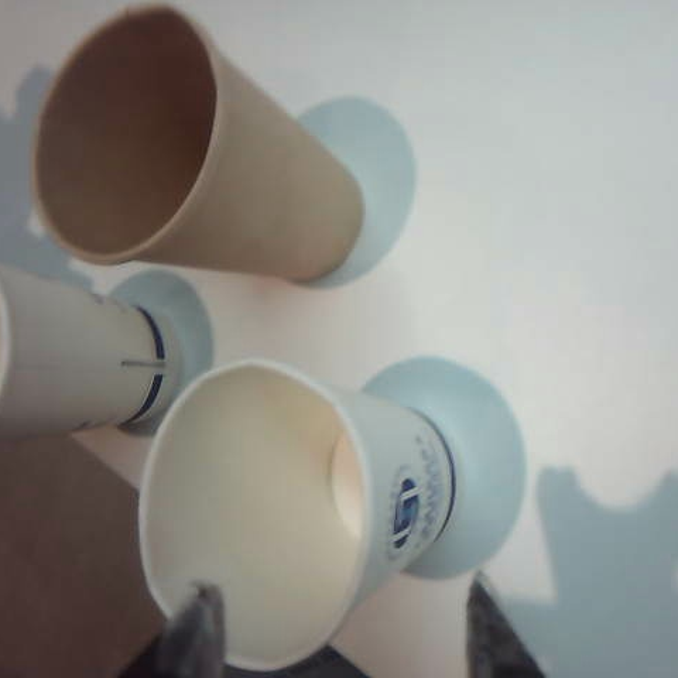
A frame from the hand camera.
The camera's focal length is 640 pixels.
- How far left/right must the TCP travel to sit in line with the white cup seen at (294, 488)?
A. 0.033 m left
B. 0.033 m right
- A. 0.033 m left
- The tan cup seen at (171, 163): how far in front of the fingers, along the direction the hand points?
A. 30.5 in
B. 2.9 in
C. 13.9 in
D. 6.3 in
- D. 6.3 in
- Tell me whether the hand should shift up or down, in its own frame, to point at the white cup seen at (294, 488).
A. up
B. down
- B. down
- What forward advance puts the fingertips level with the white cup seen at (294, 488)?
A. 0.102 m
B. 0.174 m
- A. 0.102 m
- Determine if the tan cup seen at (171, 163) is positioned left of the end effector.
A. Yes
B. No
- A. Yes
